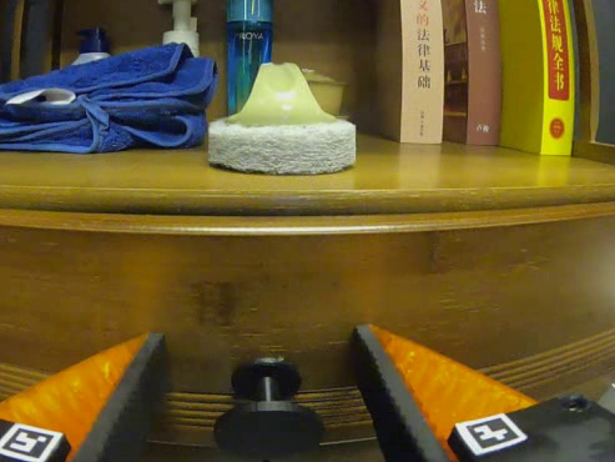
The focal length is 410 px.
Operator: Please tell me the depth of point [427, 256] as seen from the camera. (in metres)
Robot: 0.152
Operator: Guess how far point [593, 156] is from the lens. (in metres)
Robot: 0.288
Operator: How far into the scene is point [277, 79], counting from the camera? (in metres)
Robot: 0.198
